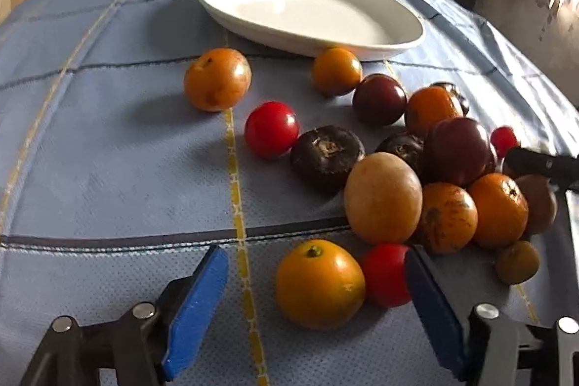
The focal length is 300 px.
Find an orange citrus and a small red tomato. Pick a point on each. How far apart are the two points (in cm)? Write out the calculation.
Orange citrus: at (319, 283), depth ~ 10.7 cm
Small red tomato: at (386, 274), depth ~ 12.4 cm
Difference across the image ~ 2.9 cm
Depth difference = 12.4 - 10.7 = 1.7 cm
Distance = sqrt(difference across the image**2 + depth difference**2) = sqrt(2.9**2 + 1.7**2) = 3.4 cm
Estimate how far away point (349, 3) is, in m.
0.378
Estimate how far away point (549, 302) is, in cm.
14.4
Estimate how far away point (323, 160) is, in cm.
16.4
